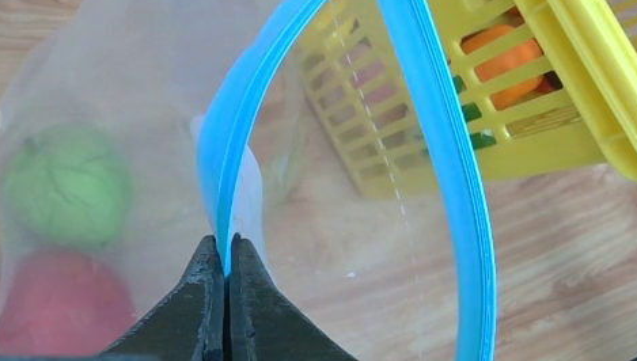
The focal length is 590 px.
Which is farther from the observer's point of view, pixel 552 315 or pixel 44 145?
pixel 552 315

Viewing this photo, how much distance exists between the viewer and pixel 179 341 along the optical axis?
0.271 feet

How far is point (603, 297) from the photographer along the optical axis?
0.528 meters

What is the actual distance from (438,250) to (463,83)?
0.642 ft

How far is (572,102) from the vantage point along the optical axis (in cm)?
25.0

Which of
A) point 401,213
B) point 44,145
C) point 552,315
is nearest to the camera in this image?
point 44,145

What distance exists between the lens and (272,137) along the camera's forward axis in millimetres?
424

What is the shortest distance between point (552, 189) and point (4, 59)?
0.445 meters

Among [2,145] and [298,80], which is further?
[298,80]

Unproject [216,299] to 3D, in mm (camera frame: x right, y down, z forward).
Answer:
(-19, 21, 104)

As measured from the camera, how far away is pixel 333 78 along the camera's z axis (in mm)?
433

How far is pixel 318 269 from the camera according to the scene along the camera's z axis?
1.367ft

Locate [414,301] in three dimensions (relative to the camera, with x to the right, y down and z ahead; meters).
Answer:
(0.069, 0.089, 0.445)

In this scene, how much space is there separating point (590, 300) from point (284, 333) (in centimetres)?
49.3

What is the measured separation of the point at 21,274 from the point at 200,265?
0.250 meters

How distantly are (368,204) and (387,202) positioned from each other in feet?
0.054

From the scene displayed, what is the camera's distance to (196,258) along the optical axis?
0.127m

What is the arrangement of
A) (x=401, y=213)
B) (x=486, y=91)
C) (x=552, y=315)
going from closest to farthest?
(x=486, y=91), (x=401, y=213), (x=552, y=315)

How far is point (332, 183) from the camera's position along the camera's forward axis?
43.8 cm

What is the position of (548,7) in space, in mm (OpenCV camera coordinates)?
(85, -65, 235)

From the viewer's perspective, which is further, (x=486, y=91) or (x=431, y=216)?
(x=431, y=216)

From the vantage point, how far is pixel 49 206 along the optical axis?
1.072 ft
